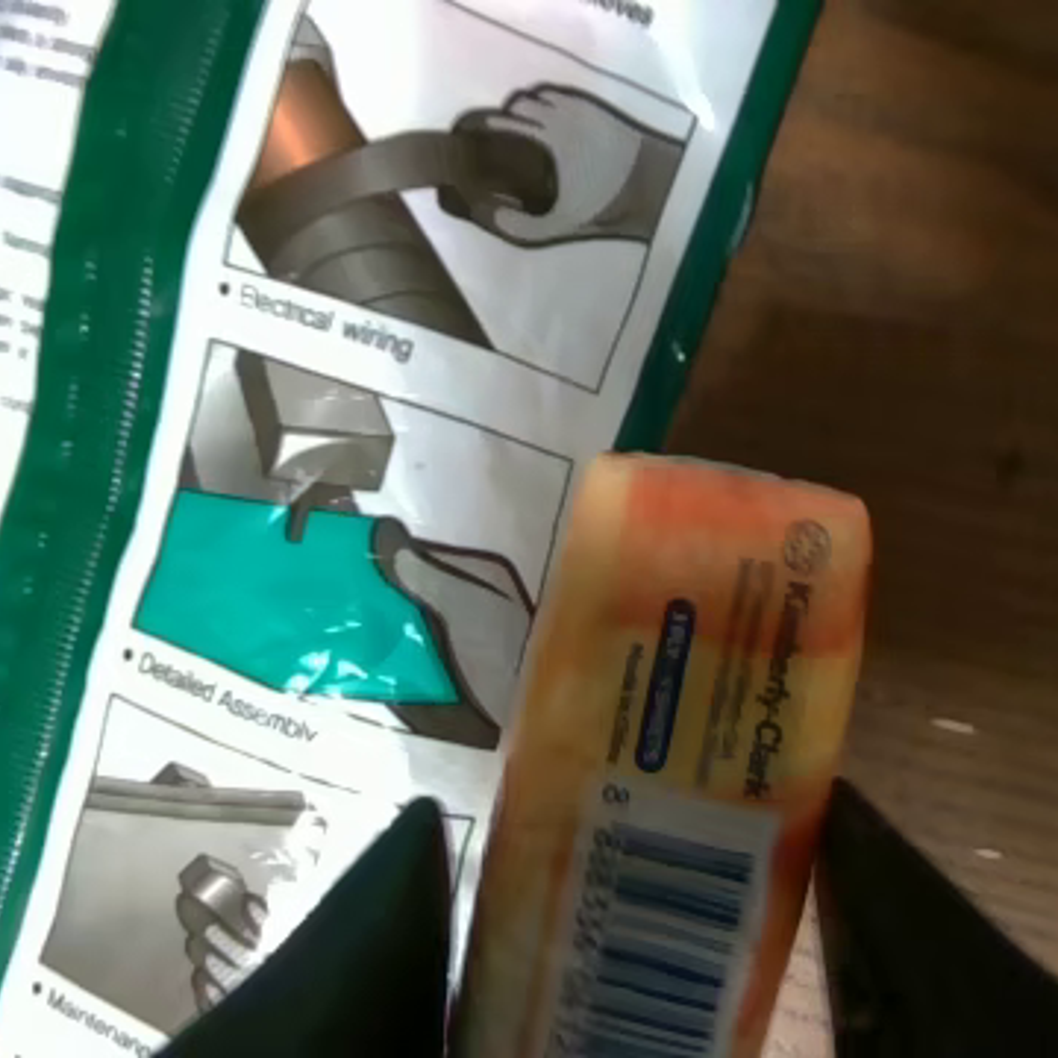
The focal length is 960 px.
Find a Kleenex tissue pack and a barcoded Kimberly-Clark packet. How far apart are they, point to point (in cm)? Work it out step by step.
Kleenex tissue pack: pixel (692, 677), depth ≈ 7.7 cm
Barcoded Kimberly-Clark packet: pixel (680, 768), depth ≈ 7.8 cm
Offset in the image plane ≈ 0.8 cm
Depth offset = 7.8 − 7.7 = 0.1 cm
Total distance = √(offset in the image plane² + depth offset²) = √(0.8² + 0.1²) = 0.8 cm
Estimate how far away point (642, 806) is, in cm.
7.8
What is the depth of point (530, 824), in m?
0.080
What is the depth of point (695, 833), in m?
0.078
